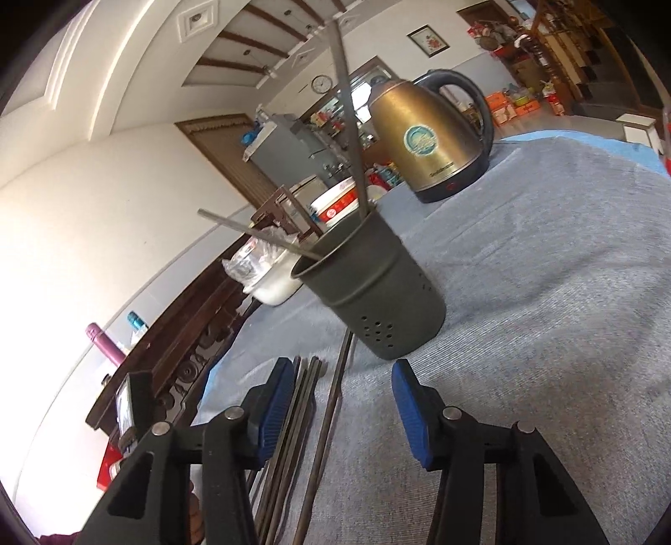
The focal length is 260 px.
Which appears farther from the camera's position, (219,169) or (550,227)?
(219,169)

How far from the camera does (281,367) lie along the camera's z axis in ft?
0.37

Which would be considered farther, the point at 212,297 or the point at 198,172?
the point at 198,172

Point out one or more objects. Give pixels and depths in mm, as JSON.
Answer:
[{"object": "loose chopsticks", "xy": [321, 441], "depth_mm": 174}, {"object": "holder", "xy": [378, 302], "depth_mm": 163}]

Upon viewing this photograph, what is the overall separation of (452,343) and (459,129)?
1.095 ft

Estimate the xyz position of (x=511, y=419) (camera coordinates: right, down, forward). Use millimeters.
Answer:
(85, 60, 95)

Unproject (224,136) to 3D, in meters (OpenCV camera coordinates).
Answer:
(-1.449, -2.013, 2.570)

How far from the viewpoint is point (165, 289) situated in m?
1.45

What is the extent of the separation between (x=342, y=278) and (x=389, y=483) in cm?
12.5

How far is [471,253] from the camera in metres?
0.22

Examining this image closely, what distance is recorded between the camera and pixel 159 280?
4.690 ft

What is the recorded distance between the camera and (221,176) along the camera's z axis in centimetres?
228.1

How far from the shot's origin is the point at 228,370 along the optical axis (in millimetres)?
481

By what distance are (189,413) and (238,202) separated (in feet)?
7.60

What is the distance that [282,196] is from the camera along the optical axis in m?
1.61

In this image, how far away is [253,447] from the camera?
69 mm

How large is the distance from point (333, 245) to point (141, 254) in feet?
5.92
